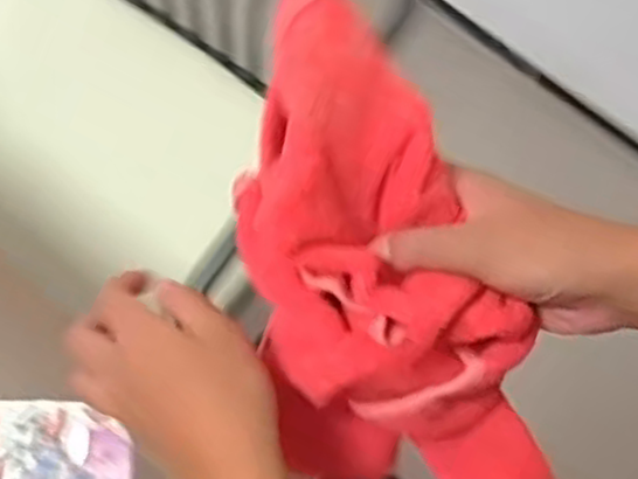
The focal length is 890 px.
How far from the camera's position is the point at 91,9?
987 millimetres

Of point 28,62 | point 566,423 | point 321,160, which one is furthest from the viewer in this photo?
point 28,62

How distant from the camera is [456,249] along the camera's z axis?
429 millimetres

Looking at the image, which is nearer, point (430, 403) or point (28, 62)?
point (430, 403)

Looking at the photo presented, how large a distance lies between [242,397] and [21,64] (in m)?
0.692

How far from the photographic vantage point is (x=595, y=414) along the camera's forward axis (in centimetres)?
85.0

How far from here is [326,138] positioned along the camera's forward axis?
410 millimetres

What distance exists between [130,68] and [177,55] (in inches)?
2.12

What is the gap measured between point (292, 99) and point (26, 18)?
658 mm

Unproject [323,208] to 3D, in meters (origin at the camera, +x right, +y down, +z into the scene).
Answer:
(0.002, -0.014, 0.408)

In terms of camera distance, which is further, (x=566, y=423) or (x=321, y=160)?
(x=566, y=423)

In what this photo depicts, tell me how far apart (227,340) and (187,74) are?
0.620 metres

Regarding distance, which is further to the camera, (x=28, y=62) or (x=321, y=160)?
(x=28, y=62)

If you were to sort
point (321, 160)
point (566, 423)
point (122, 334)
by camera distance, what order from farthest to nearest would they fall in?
point (566, 423) > point (122, 334) > point (321, 160)

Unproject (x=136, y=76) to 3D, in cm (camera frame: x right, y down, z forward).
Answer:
(-20.4, -18.1, 98.7)

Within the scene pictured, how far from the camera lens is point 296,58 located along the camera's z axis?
420mm

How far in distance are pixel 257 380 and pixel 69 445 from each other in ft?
0.686

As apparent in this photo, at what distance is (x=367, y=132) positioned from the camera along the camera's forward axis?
42.2 cm

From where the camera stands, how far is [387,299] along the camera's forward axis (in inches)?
16.27

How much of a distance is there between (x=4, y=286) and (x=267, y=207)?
1.424 ft

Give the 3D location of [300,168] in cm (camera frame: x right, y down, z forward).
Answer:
(-0.8, -3.2, 40.2)

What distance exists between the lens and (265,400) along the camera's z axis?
15.76 inches

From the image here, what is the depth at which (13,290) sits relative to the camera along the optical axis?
0.761 m
